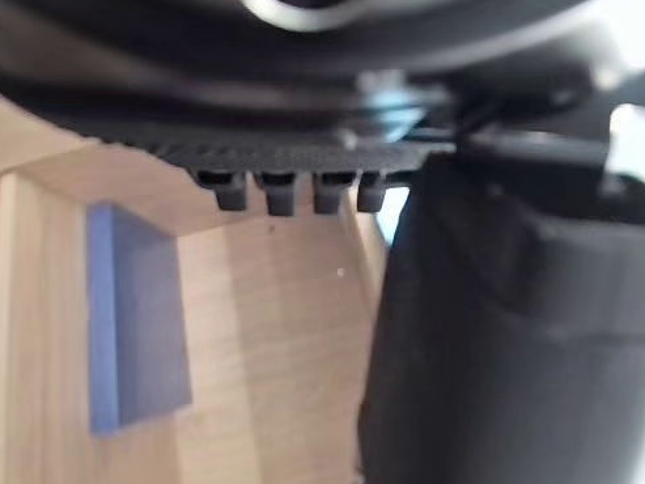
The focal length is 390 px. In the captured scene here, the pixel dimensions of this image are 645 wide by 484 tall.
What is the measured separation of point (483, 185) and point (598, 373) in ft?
0.092

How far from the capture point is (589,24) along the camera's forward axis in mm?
44

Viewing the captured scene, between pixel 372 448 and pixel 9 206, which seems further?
pixel 9 206

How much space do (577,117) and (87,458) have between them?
54.5 centimetres

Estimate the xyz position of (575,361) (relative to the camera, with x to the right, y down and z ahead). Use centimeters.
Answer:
(3.2, 1.5, 5.0)

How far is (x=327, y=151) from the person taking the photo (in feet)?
0.208

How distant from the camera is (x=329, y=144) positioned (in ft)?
0.198

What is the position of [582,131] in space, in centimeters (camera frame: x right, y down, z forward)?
(3.4, -1.4, 5.1)

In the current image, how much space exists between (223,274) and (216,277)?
14 mm

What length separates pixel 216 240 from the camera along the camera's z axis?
0.737 meters

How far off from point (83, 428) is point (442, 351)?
1.685 ft

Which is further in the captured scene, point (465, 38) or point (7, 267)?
point (7, 267)

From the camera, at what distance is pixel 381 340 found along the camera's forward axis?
0.235ft

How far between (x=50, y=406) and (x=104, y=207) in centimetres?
24.3

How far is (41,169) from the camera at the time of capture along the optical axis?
1.326 ft

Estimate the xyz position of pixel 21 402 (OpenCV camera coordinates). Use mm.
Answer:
(-290, 155, 365)

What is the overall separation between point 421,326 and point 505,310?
0.045 ft

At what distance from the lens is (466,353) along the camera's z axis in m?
0.056

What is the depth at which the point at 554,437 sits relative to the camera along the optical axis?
5.3 centimetres

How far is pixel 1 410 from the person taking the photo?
13.49 inches

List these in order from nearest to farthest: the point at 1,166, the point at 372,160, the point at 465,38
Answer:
the point at 465,38 < the point at 372,160 < the point at 1,166

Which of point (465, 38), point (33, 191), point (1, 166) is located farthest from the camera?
point (33, 191)

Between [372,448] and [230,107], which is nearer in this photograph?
[230,107]
